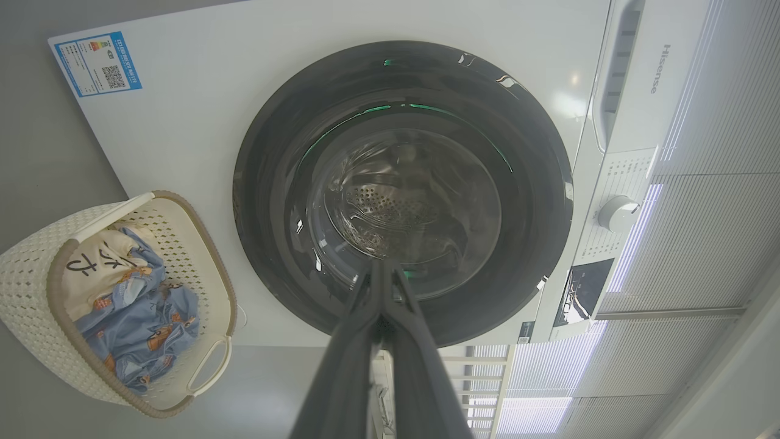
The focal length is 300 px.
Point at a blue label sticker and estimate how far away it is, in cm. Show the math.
Location: (95, 58)
Endpoints: (92, 36), (103, 93)
Size in pixels = √((103 − 92)² + (93 − 36)²) = 58 px
Actual size ≈ 6.9 cm
Depth = focal length × actual size ÷ size in pixels = 300 × 6.9 ÷ 58 = 35.7 cm
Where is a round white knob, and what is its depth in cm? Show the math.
Location: (618, 214)
Endpoints: (608, 229), (629, 198)
Size in pixels = √((629 − 608)² + (229 − 198)²) = 37 px
Actual size ≈ 5.3 cm
Depth = focal length × actual size ÷ size in pixels = 300 × 5.3 ÷ 37 = 43.0 cm
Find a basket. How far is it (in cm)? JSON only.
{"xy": [204, 276], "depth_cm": 52.9}
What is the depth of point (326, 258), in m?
0.528
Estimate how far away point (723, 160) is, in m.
1.385
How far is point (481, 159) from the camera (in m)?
0.409
